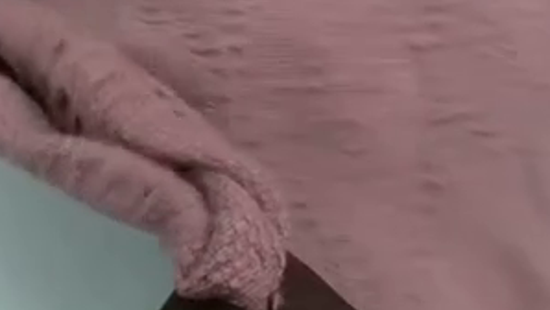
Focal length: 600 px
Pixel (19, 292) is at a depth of 161 mm.
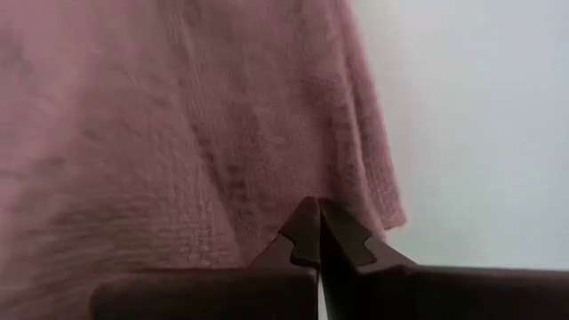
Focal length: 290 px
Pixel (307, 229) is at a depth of 77 mm.
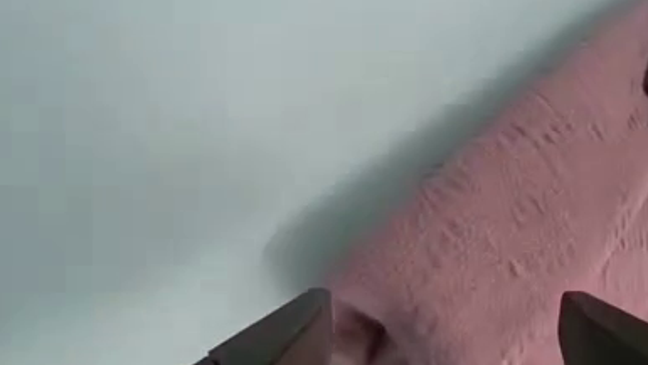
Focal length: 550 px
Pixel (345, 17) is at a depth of 176 mm.
